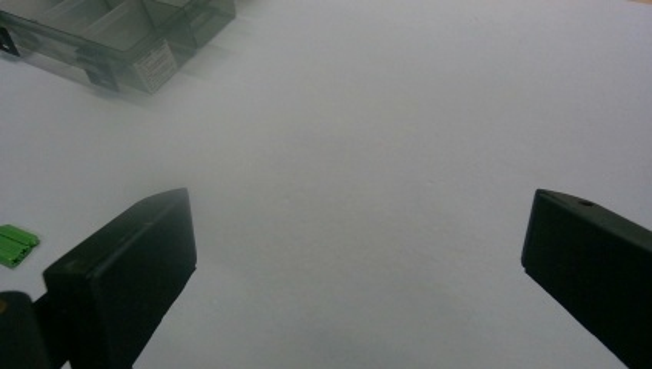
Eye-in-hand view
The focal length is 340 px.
Q1. When you look at this photo, can you tell me which of the two, pixel (194, 74) or pixel (388, 339), is positioned farther away from the camera that took it? Return JSON.
A1. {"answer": "pixel (194, 74)"}

Q2. Guess how far pixel (626, 279) is from the lens. Answer in centimetres. Return JSON.
A2. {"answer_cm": 6.3}

Q3. distance from camera to pixel (74, 54), in centimetres? Return JSON.
A3. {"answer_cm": 26.5}

Q4. Distance of pixel (282, 77) from the lens, in centimetres? Return JSON.
A4. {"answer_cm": 27.7}

